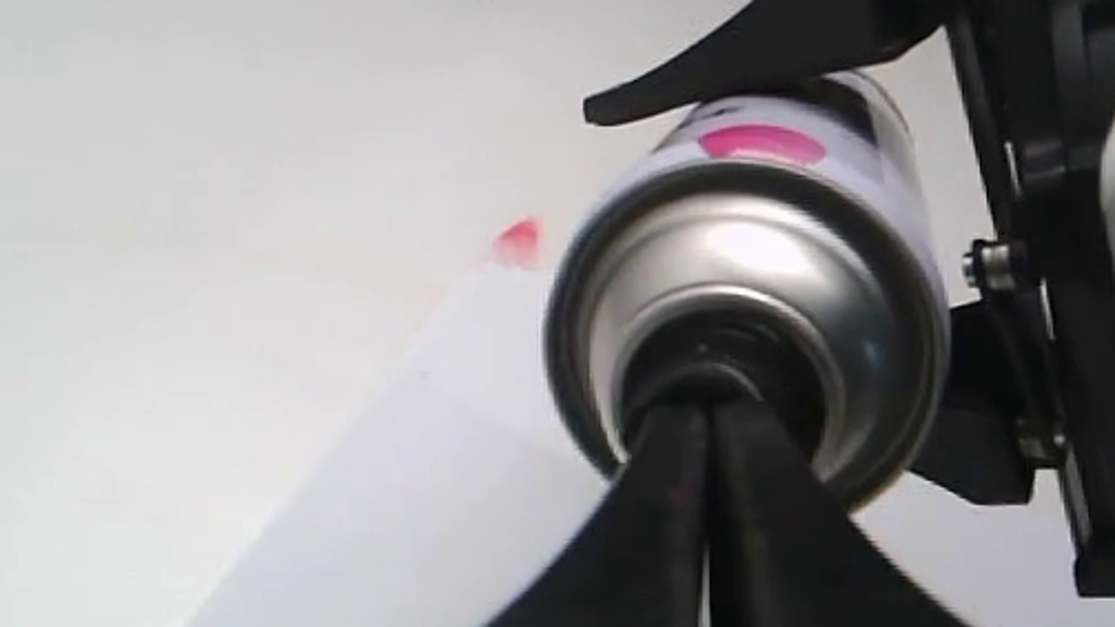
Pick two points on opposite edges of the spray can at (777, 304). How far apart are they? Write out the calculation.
Physical size ≈ 5.5 cm
Edge pixels: (545, 348), (937, 274)
Size in the image = √((937 − 545)² + (348 − 274)²) = 399 px
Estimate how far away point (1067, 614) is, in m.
0.328
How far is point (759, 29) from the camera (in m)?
0.184
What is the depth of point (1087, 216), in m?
0.165
